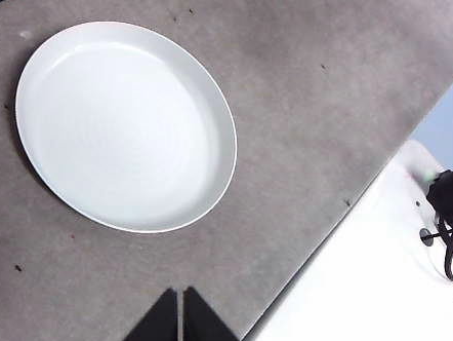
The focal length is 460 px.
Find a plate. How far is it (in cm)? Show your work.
Position in the image: (124, 126)
Edges: (42, 43), (209, 211)
Size in pixels = √((209 - 42)² + (211 - 43)²) = 237 px
Actual size ≈ 18.9 cm
Depth = focal length · actual size / size in pixels = 460 · 18.9 / 237 = 36.7 cm
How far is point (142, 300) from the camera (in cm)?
35.0
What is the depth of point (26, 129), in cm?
34.4
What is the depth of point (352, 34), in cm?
57.4
